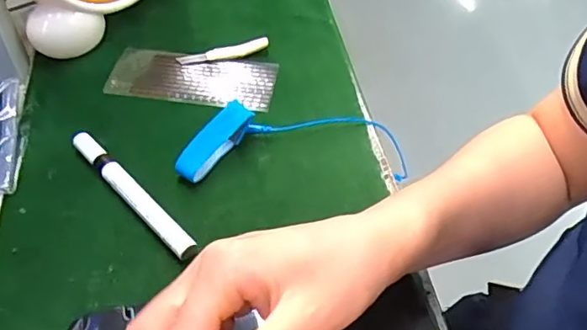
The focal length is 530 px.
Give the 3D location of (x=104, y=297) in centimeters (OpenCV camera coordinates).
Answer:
(-12.6, 8.9, 35.6)

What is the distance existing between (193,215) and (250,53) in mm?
188

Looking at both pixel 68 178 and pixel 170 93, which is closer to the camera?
pixel 68 178

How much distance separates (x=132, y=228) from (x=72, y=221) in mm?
47

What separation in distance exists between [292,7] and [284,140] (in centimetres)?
18.4

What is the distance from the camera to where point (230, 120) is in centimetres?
41.6

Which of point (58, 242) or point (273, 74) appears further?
point (273, 74)

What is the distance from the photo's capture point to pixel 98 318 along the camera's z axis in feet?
1.071

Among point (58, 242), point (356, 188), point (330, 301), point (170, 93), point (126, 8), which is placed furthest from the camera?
point (126, 8)

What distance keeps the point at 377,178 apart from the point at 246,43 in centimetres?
18.6

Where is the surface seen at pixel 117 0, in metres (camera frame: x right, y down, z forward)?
(-0.170, -0.159, 0.514)

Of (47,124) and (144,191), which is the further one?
(47,124)

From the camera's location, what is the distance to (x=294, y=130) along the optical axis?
1.463ft

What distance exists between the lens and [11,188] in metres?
0.400

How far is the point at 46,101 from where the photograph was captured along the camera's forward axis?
462 millimetres

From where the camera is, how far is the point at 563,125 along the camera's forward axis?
361 millimetres

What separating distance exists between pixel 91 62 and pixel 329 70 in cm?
22.7

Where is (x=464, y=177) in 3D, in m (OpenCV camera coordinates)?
(0.105, 0.007, 0.327)

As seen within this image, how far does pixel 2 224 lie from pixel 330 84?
0.962 ft

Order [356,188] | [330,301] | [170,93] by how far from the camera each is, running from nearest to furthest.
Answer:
[330,301] → [356,188] → [170,93]

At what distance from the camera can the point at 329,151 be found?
0.446m

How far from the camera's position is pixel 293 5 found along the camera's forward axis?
564mm

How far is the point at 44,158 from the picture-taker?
431 mm
